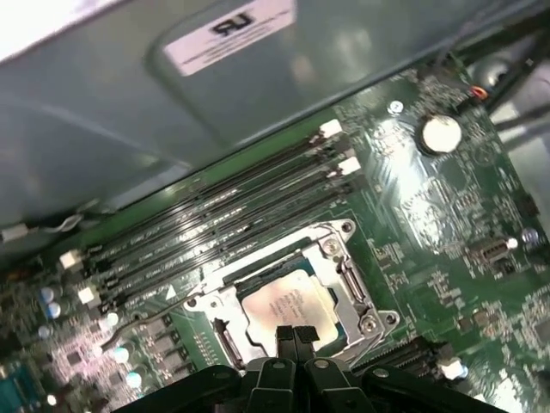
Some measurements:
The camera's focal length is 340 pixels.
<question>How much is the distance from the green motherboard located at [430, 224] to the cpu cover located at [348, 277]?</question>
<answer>Around 5.4 centimeters.</answer>
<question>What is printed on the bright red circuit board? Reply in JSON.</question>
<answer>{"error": "wrong colour", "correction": "The circuit board is green, not red."}</answer>
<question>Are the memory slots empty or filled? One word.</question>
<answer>Empty</answer>
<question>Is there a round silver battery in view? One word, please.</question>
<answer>Yes</answer>
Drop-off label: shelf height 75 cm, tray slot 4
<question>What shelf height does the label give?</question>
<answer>The label gives a shelf height of 75 cm.</answer>
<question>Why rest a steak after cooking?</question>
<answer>To keep its juices in</answer>
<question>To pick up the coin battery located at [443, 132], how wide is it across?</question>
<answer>Probably around 2.3 centimeters.</answer>
